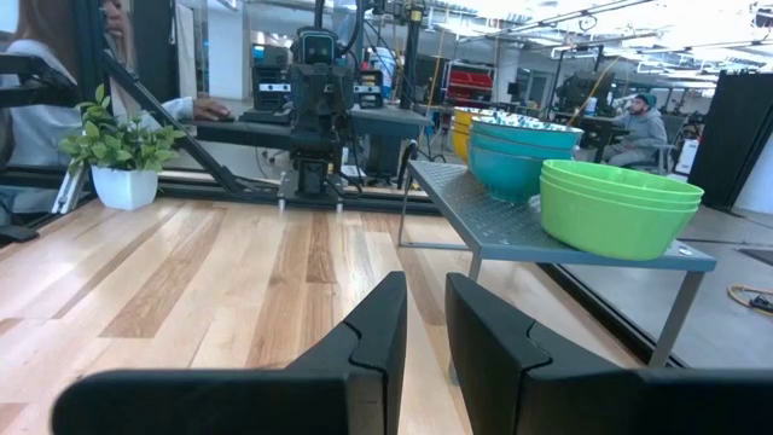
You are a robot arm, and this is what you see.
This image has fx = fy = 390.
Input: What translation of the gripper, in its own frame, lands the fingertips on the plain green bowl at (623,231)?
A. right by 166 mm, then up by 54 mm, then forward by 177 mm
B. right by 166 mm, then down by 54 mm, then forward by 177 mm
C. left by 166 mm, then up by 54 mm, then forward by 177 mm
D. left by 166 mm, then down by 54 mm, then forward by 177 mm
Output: B. right by 166 mm, then down by 54 mm, then forward by 177 mm
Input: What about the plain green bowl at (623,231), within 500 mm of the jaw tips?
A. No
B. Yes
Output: B. Yes
